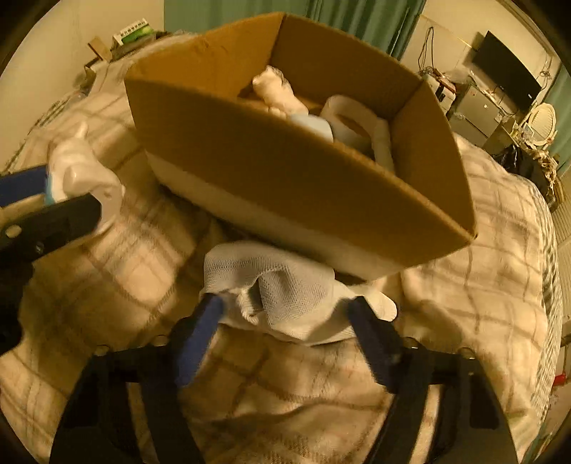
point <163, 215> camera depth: 147mm
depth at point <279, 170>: 81mm
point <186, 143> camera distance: 86mm
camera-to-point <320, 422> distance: 95mm
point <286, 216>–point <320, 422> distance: 120mm
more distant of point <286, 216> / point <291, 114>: point <291, 114>
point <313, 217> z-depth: 97mm
